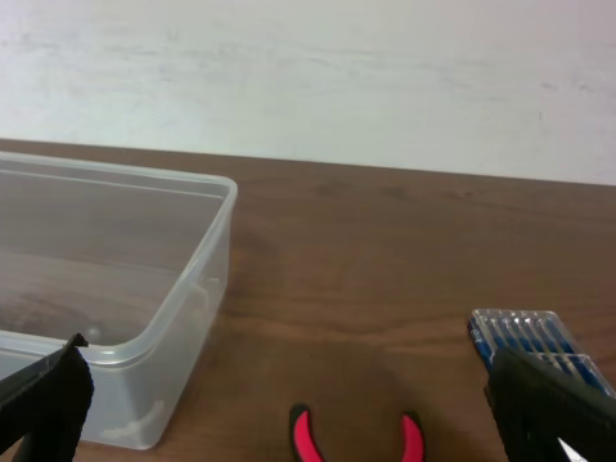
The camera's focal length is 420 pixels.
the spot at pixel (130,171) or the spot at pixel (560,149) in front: The spot at pixel (130,171)
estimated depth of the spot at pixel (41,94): 563 millimeters
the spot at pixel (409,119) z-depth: 564 millimeters
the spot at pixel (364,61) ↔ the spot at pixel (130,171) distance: 334 millimeters
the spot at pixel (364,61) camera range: 526 millimeters
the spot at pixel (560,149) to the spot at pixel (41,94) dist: 721 millimeters
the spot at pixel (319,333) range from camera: 331 millimeters
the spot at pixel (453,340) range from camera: 336 millimeters
